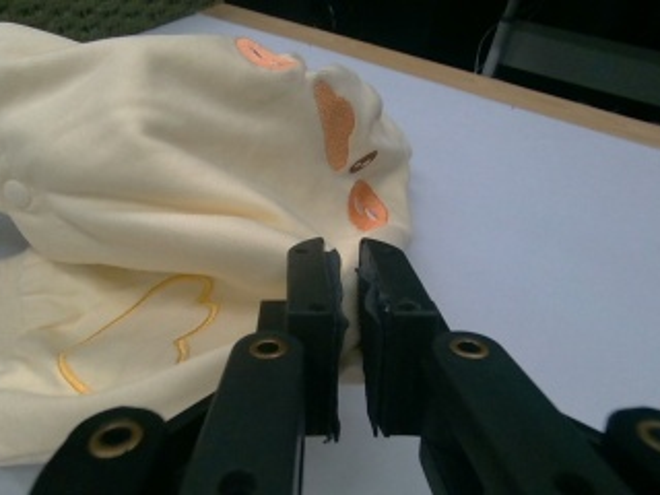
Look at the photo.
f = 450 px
The camera is separated from the spot at <481, 50> by 1646mm.
The vector from the spot at <481, 50> to the spot at <473, 108> has a length of 1465mm.
Looking through the camera, the spot at <619, 242> is about 272mm away.
